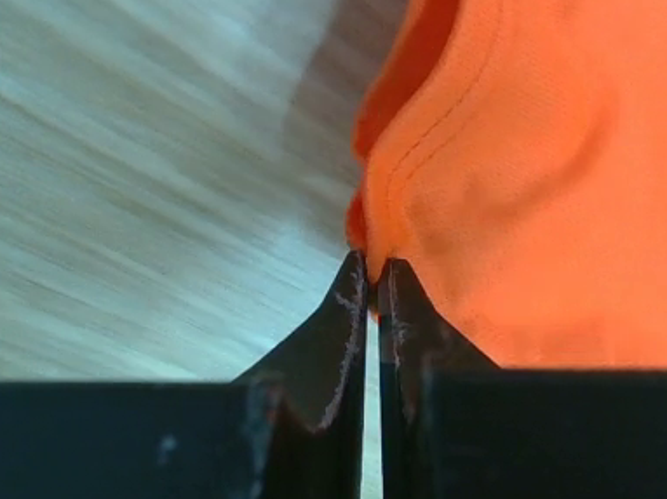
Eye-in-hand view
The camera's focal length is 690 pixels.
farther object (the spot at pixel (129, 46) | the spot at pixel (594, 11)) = the spot at pixel (594, 11)
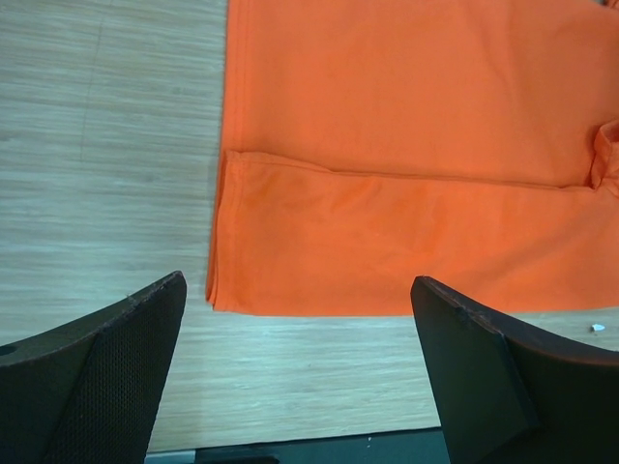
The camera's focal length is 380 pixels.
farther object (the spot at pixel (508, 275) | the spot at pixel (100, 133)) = the spot at pixel (508, 275)
